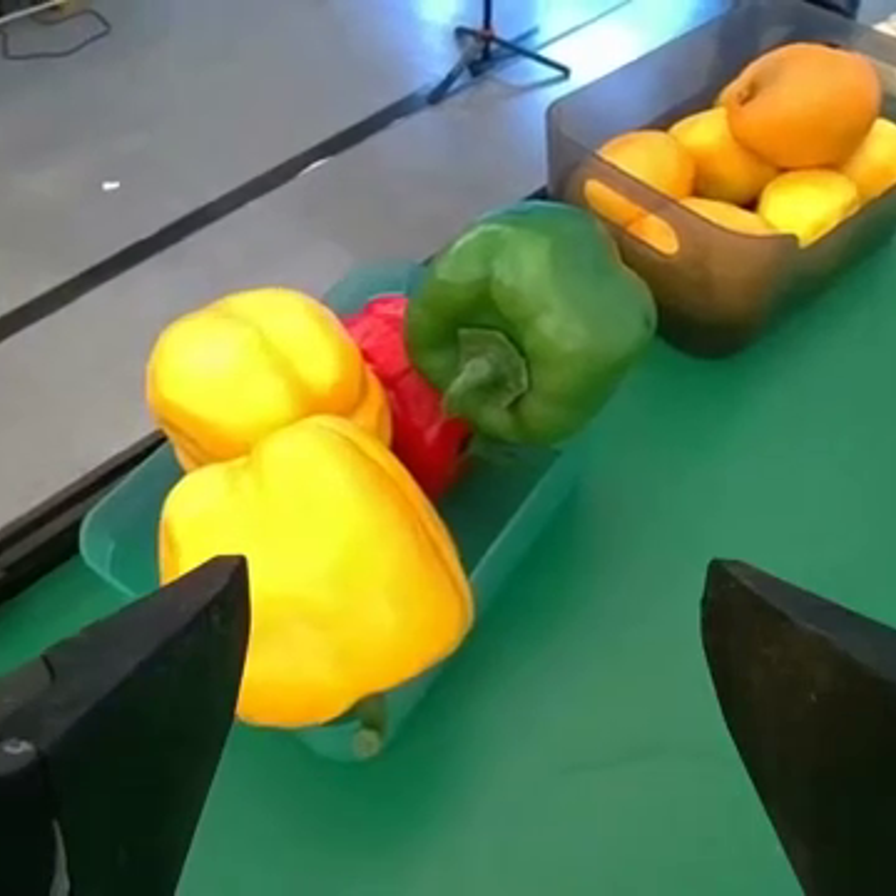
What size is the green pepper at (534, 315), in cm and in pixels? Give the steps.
Actual span ≈ 7.6 cm
Edges: (445, 405), (610, 240)
Apparent span = sqrt((610 - 445)^2 + (405 - 240)^2) = 233 px
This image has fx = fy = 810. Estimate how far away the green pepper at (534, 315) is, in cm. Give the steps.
Distance from the camera = focal length * actual span / apparent span = 810 * 7.6 / 233 = 26.4 cm
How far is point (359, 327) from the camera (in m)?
0.336
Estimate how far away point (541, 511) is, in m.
0.322
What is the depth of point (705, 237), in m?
0.348
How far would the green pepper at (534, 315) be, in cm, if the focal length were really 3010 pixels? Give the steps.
Distance from the camera = focal length * actual span / apparent span = 3010 * 7.6 / 233 = 98.2 cm
